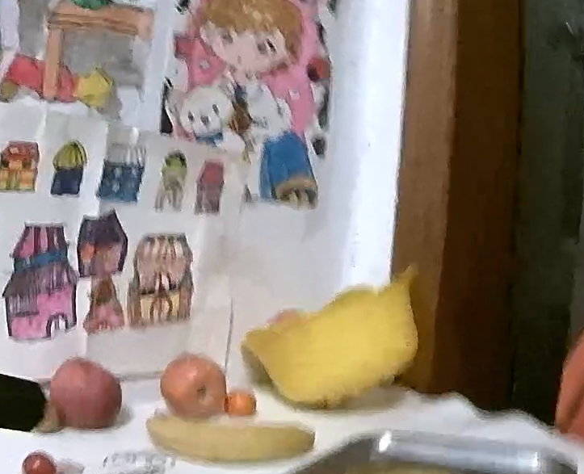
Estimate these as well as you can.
(1) Range to the surface at (312, 299)?
(1) 20 in
(2) 32 in
Solution: 2
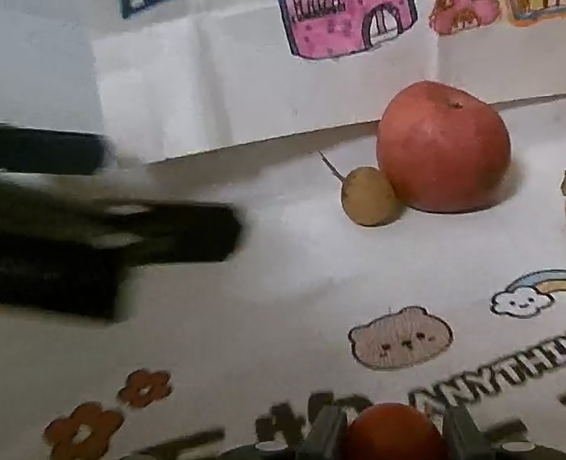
(2) Range to the surface at (561, 457)?
(1) 2 in
(2) 3 in
Solution: 2
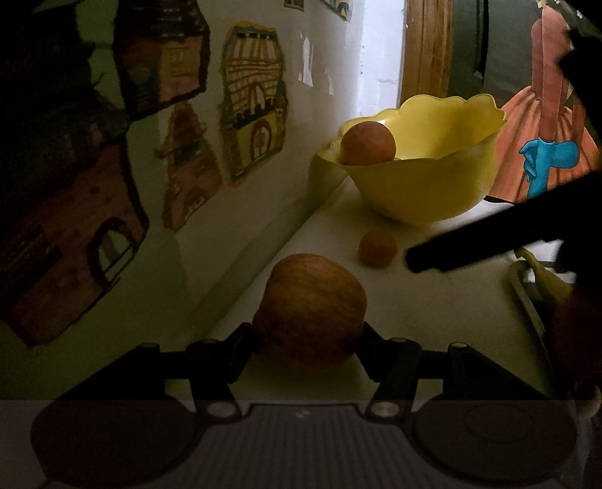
(3) Range to the surface at (239, 123)?
(1) 10 in
(2) 6 in
Solution: 2
